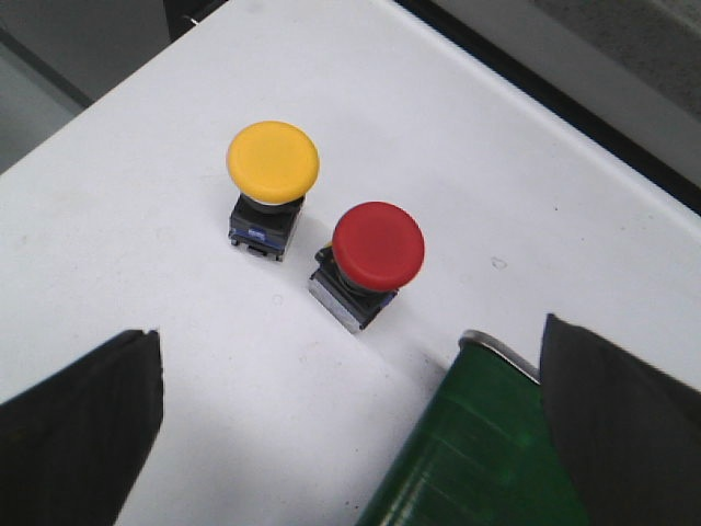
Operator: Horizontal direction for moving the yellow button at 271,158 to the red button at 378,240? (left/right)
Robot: Right.
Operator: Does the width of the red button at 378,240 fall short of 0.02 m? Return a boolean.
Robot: False
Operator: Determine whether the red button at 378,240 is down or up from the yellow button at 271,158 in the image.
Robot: Down.
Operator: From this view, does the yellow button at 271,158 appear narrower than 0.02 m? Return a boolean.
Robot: False
